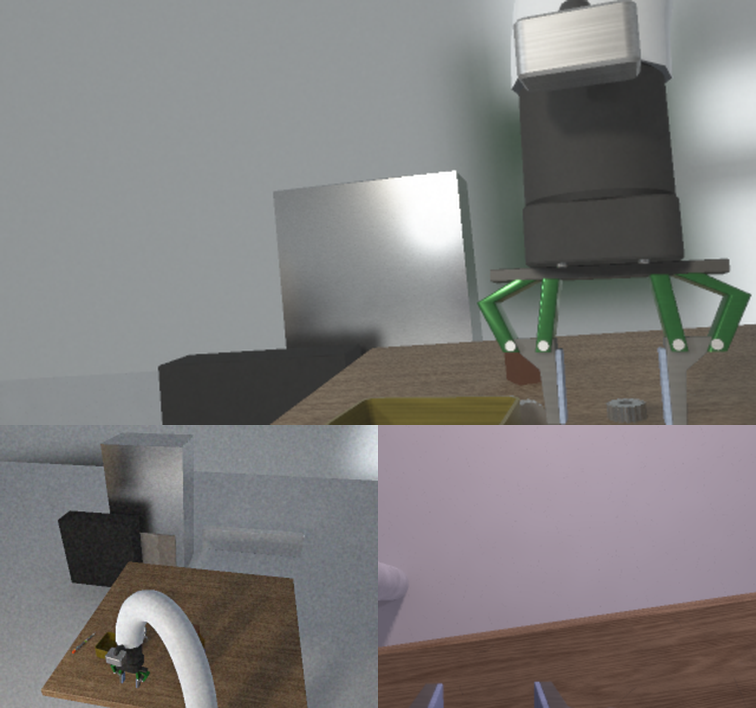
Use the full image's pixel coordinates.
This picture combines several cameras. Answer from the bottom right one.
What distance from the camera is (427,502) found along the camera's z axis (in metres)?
0.82

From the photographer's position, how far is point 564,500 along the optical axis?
3.039ft

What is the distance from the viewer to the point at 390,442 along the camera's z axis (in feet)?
2.65

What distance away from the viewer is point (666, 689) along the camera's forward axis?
0.24 metres

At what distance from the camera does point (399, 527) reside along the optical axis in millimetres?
792

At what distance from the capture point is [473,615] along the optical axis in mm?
825

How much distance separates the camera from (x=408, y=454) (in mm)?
818

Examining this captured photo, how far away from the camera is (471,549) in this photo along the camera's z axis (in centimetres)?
84.1
